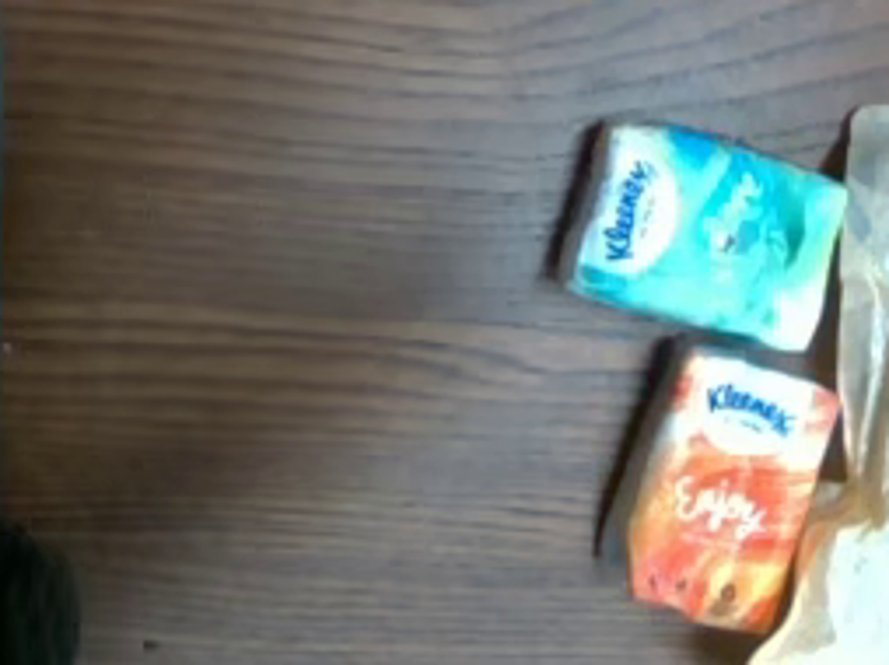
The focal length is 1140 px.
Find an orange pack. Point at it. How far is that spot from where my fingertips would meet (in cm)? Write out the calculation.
Where the fingertips would meet: pixel (587, 594), depth ≈ 9.5 cm
Orange pack: pixel (743, 421), depth ≈ 33.3 cm
Forward = object depth - fingertip depth = 33.3 - 9.5 = 23.8 cm
Right of the fingertips ≈ 4.3 cm
Down from the fingertips ≈ 3.3 cm
Total distance = sqrt(forward^2 + right^2 + down^2) = sqrt(23.8^2 + 4.3^2 + 3.3^2) = 24.4 cm
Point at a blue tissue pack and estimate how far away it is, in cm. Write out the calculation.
Pixel: (705, 236)
Edge pixels: (582, 200), (826, 264)
Span in the image = sqrt((826 - 582)^2 + (264 - 200)^2) = 252 px
Actual span ≈ 7.4 cm
Depth = focal length * actual span / span in the image = 1140 * 7.4 / 252 = 33.5 cm
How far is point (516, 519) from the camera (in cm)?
34.7
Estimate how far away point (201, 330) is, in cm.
32.7
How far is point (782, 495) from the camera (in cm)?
33.7
